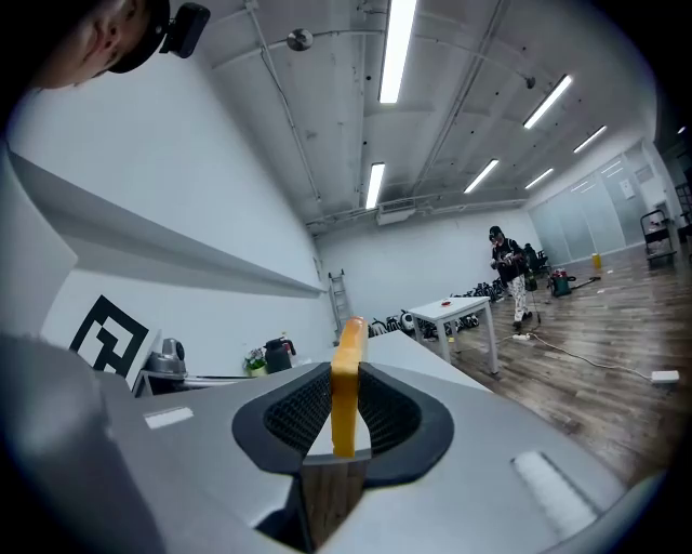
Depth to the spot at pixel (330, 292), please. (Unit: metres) 3.949 metres
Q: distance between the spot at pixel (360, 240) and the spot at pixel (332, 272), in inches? 43.1 inches
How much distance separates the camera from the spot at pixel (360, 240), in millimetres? 4168 millimetres
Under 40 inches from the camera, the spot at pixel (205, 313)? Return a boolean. true
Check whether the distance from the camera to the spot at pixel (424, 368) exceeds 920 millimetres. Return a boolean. false
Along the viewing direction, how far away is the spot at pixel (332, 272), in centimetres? 406.7 centimetres
